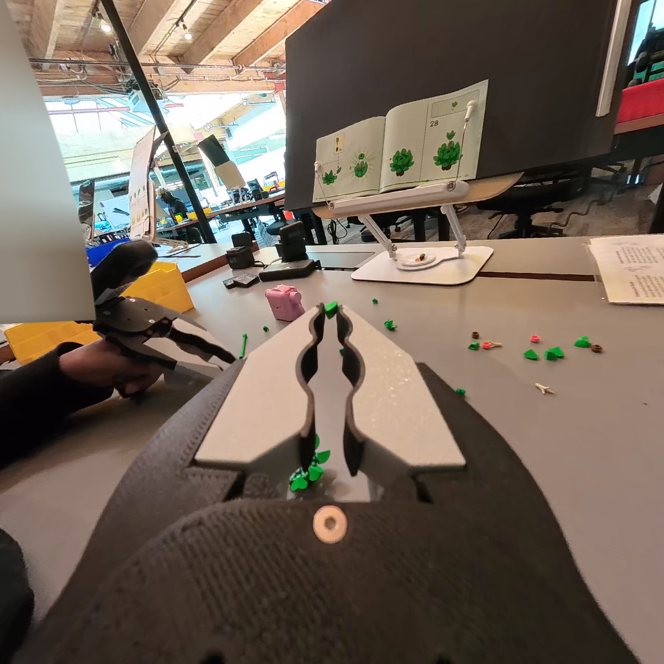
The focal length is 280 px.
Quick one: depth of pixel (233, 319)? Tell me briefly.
The camera is 0.518 m from pixel (233, 319).
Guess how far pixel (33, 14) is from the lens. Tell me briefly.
Its depth is about 3.516 m.
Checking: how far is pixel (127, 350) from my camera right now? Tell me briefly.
Its depth is about 0.291 m.
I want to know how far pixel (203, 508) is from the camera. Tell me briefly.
Estimated at 0.056 m.
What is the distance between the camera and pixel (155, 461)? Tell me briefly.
It's 0.064 m away.
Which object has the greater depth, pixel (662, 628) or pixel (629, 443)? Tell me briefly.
Pixel (629, 443) is further.
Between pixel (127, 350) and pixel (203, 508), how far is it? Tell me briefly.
Somewhere around 0.302 m.
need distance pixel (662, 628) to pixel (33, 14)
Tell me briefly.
Best guess: 6.630 m.
